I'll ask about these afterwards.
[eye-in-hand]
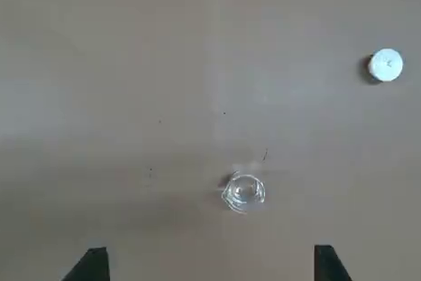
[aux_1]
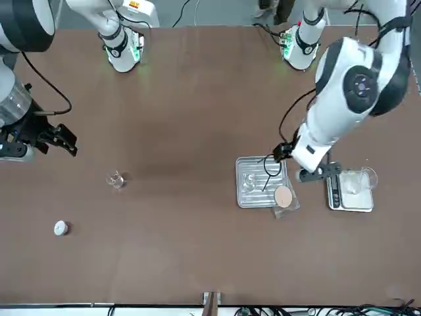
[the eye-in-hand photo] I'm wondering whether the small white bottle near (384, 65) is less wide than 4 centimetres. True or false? False
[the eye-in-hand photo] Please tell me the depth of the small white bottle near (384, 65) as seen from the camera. 55.6 centimetres
